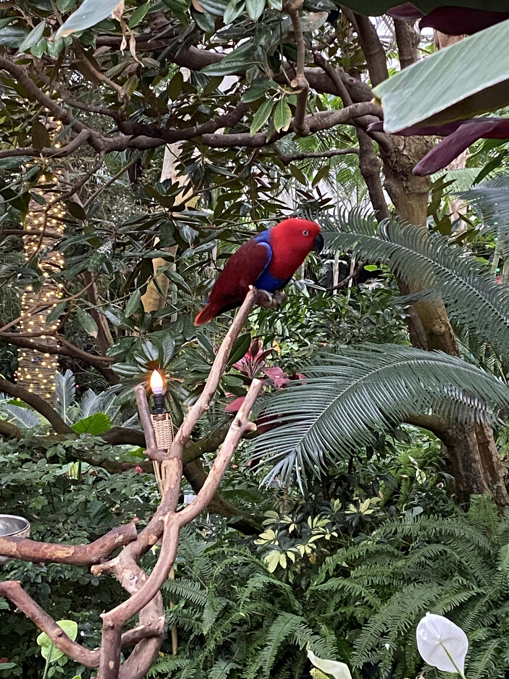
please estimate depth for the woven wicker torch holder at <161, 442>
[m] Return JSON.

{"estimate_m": 2.289}

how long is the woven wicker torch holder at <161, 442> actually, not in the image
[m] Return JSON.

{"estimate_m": 0.218}

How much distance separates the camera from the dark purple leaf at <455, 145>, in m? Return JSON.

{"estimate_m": 1.630}

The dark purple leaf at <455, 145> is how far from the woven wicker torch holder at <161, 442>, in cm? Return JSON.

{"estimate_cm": 109.6}

